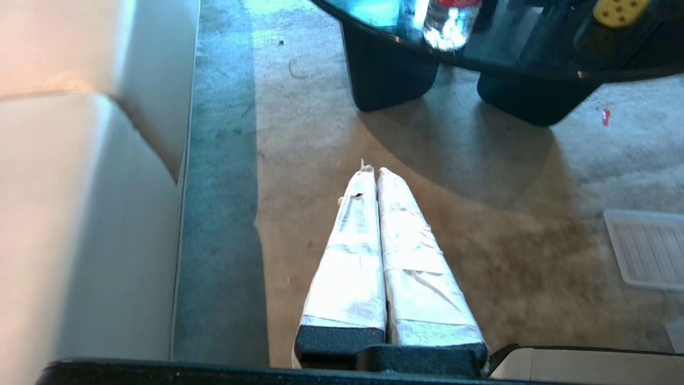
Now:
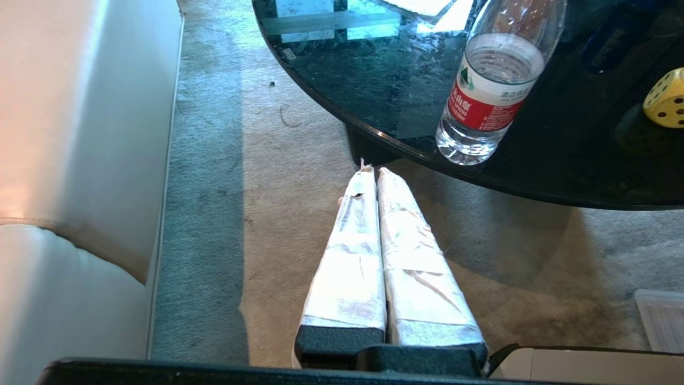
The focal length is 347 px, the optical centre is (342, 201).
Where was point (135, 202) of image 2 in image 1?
[170, 110]
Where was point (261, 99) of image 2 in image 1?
[271, 55]
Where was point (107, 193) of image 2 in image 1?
[151, 92]
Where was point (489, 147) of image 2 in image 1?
[463, 29]
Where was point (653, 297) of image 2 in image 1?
[620, 215]
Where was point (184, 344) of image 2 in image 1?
[206, 251]
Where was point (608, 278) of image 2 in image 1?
[582, 202]
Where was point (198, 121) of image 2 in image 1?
[214, 73]
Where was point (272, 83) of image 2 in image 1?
[281, 42]
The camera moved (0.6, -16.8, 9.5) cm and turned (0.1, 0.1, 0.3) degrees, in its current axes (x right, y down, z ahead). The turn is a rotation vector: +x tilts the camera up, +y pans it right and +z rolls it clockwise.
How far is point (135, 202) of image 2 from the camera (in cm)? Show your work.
Same point in image 1: (170, 110)
Lens distortion: small
Corrected for the turn = (170, 110) rotated by (-0.1, -0.1, -0.3) degrees = (169, 111)
Parallax in y = 111 - 202 = -91 px
Pixels from centre = 111 - 201 = -90 px
Depth = (focal length * move down - pixels from centre * move ahead) / parallax = (347 * (-16.8) - (-90) * 9.5) / (-91) = (-5829.6 - (-855)) / (-91) = -4974.6 / (-91) = 54.7 cm
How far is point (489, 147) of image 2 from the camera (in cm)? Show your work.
Same point in image 1: (463, 29)
Lens distortion: small
Corrected for the turn = (463, 29) rotated by (-0.1, -0.1, -0.3) degrees = (461, 29)
Parallax in y = 29 - 147 = -118 px
Pixels from centre = 29 - 201 = -172 px
Depth = (focal length * move down - pixels from centre * move ahead) / parallax = (347 * (-16.8) - (-172) * 9.5) / (-118) = (-5829.6 - (-1634)) / (-118) = -4195.6 / (-118) = 35.6 cm
